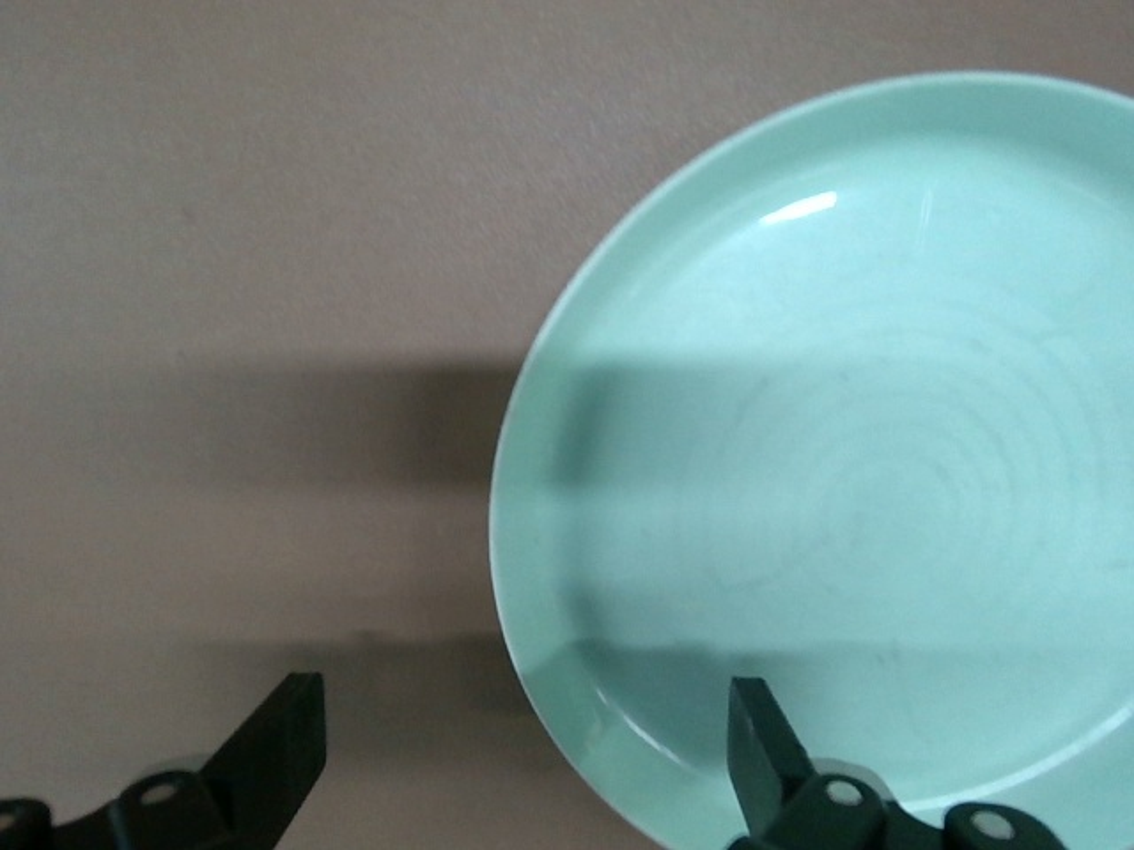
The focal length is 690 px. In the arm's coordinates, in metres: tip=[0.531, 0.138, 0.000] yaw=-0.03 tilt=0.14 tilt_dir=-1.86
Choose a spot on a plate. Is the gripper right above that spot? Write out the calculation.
Plate: pixel (817, 452)
Where the gripper would land: (529, 692)
Gap right in the image ≈ 0.067 m
Gap up in the image ≈ 0.056 m
Image right, in the arm's axes = (cos(yaw), sin(yaw)) = (cos(-0.03), sin(-0.03)) = (1.000, -0.030)
Image up, in the arm's axes = (-sin(yaw), cos(yaw)) = (0.030, 1.000)
Move = gap right × image right + gap up × image up = 0.067 × (1.000, -0.030) + 0.056 × (0.030, 1.000) = (0.069, 0.054) m
New position = tip + move = (0.531, 0.138) + (0.069, 0.054) = (0.600, 0.192) m
Distance to move = √(0.069² + 0.054²) = 0.088 m
Lined up (within 0.02 m)? 0.088 ≥ 0.02, so no
